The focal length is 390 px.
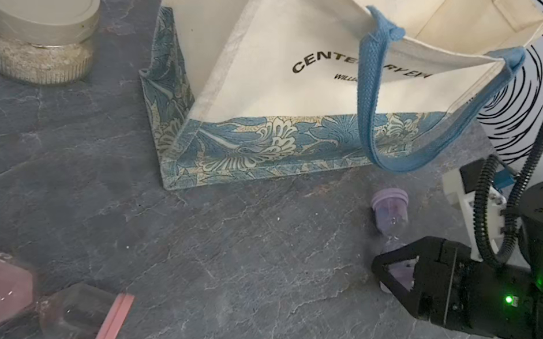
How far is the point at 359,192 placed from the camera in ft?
1.50

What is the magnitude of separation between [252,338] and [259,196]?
0.12 metres

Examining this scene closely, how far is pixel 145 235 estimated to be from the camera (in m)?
0.34

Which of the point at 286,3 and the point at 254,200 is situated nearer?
the point at 286,3

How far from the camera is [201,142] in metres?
0.33

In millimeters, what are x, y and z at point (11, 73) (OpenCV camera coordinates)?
(-205, -74, 344)

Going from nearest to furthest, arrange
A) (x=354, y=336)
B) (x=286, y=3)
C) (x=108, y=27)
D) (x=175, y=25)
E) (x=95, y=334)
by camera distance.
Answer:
(x=286, y=3)
(x=95, y=334)
(x=175, y=25)
(x=354, y=336)
(x=108, y=27)

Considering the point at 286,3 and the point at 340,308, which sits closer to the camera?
the point at 286,3

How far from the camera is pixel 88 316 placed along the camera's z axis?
0.28 m

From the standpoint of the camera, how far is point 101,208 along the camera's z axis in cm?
33.5

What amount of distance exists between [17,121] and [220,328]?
22.6 cm

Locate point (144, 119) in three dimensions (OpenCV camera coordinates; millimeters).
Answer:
(-117, -45, 389)

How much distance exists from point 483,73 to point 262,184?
23.7 centimetres

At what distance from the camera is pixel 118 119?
37.9 centimetres

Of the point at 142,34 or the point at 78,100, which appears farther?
the point at 142,34

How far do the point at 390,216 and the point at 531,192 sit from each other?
0.20m

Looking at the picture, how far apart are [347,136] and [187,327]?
0.712 feet

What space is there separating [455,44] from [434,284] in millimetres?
274

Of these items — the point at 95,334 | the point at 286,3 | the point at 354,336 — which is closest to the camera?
the point at 286,3

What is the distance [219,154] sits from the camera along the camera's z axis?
13.77 inches

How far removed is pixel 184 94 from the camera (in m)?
0.33

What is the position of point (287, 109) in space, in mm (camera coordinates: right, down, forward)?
(16, -49, 337)

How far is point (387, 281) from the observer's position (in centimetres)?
37.4
